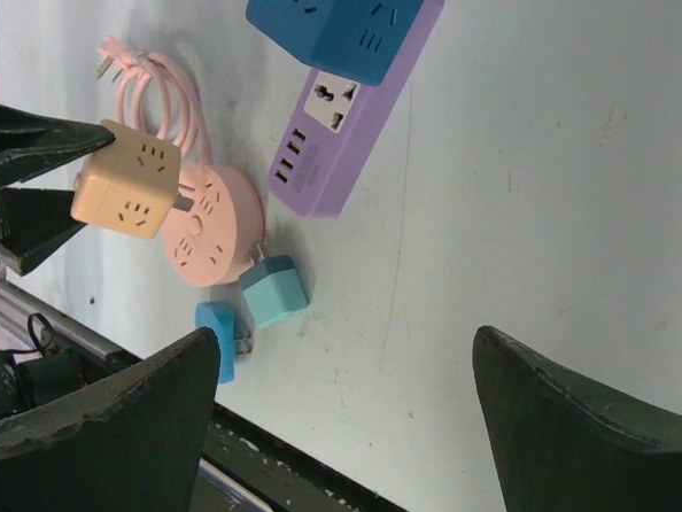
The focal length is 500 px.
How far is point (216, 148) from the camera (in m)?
0.42
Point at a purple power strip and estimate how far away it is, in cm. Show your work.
Position in the image: (323, 154)
Opposite edges: (309, 77), (388, 116)
Span in the image = sqrt((388 - 309)^2 + (116 - 77)^2) = 88 px
Actual span: about 5.6 cm
Distance from the camera = focal length * actual span / span in the image = 500 * 5.6 / 88 = 31.8 cm
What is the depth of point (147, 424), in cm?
9.8
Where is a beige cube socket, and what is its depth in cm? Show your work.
Position in the image: (128, 178)
Opposite edges: (111, 228), (145, 133)
Span in the image = sqrt((145 - 111)^2 + (228 - 133)^2) = 101 px
Actual span: about 7.0 cm
Distance from the camera = focal length * actual span / span in the image = 500 * 7.0 / 101 = 34.7 cm
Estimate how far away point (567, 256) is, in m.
0.26
